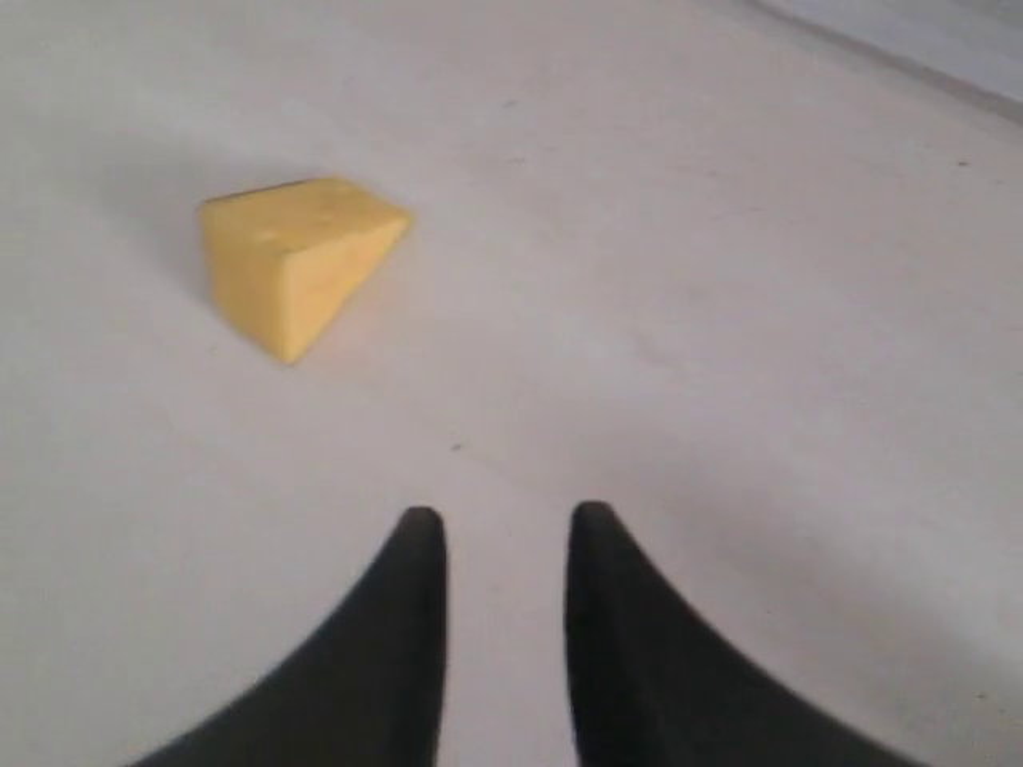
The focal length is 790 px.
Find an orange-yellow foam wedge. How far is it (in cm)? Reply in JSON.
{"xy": [296, 258], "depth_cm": 23.5}
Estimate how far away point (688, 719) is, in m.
0.065
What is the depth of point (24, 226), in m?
0.300
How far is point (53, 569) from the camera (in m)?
0.238
